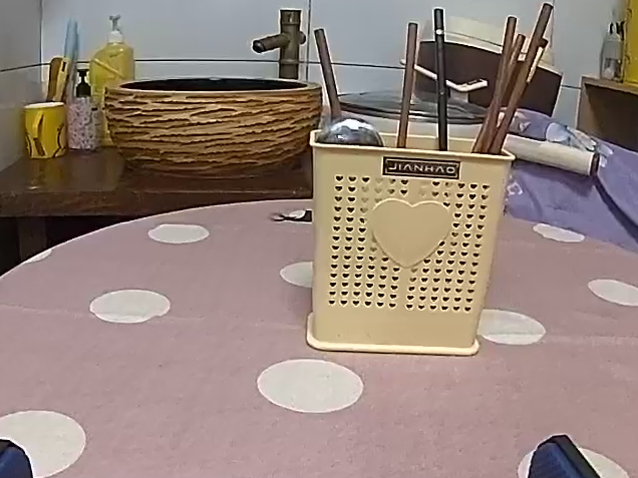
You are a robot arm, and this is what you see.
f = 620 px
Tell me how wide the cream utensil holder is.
around 5.1 in
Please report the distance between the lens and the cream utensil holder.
around 16.6 in
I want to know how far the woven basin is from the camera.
around 36.1 in
